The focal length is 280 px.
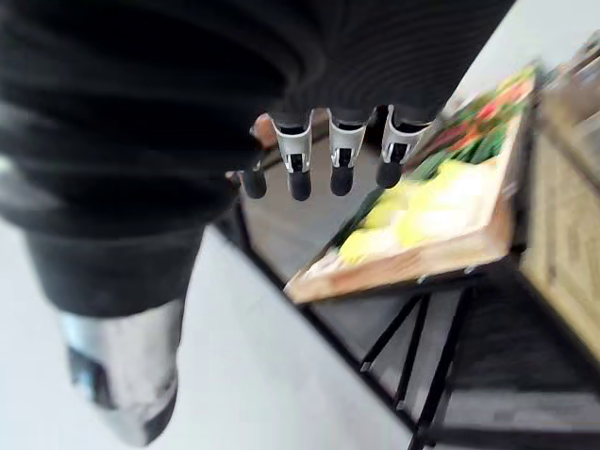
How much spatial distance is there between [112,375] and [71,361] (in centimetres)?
1.6

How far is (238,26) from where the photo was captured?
54 mm

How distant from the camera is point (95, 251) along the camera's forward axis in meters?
0.063

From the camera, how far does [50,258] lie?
0.198 feet

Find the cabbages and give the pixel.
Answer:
(414, 211)

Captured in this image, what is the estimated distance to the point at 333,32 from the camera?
0.065 metres

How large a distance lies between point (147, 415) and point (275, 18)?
0.173 meters

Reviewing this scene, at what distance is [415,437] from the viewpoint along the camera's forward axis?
33.89 inches

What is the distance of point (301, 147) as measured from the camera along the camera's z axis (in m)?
0.150

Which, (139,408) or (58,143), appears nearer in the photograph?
(58,143)

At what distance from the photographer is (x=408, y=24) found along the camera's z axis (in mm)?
64

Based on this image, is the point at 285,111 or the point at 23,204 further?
the point at 285,111

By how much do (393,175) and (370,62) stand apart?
4.70 inches

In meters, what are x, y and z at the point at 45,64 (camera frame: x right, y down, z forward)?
(-0.040, -0.025, 0.044)

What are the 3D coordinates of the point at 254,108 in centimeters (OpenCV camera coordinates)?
(-1.1, -2.7, 6.7)

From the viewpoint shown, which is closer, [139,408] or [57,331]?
[139,408]

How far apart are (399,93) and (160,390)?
15.9cm

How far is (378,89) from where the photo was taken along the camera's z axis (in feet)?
0.272
